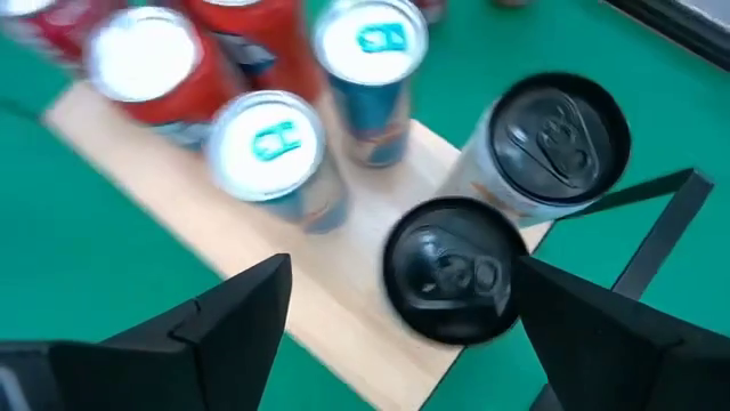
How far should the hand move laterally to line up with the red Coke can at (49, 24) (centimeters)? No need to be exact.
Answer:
19 cm left
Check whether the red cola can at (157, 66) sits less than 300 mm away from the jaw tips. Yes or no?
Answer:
Yes
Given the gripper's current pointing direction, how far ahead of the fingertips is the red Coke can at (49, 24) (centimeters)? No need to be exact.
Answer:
~14 cm
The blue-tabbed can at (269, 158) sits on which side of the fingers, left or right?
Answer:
Left
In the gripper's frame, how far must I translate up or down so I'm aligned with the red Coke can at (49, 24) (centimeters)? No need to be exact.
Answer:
8 cm up
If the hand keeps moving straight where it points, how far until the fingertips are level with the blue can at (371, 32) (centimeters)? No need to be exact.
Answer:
~10 cm
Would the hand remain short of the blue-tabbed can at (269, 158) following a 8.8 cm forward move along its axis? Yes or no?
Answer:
No
